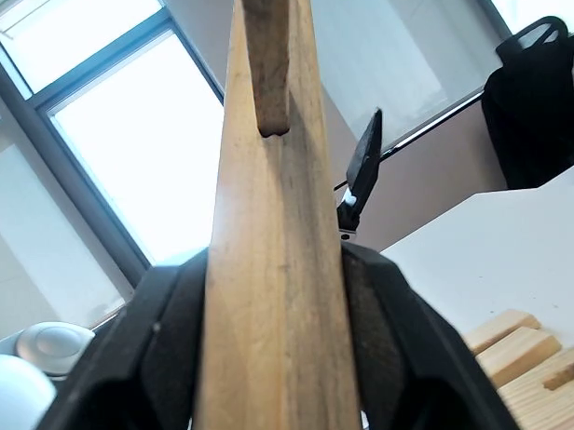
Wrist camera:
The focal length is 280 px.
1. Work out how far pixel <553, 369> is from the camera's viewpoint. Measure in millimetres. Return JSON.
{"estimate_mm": 260}
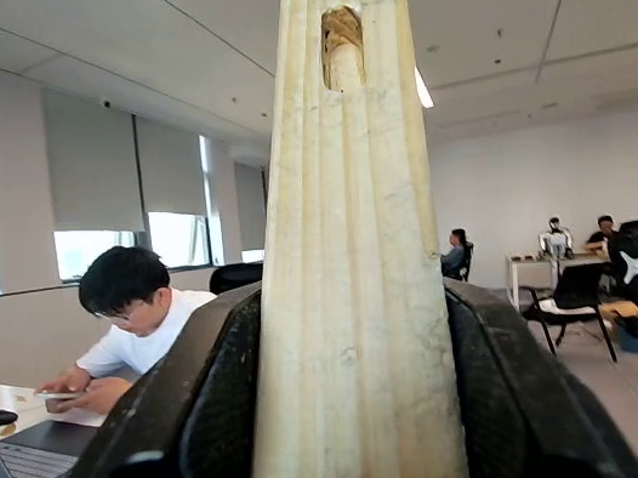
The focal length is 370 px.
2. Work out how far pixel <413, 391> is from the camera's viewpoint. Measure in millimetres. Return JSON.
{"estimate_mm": 66}
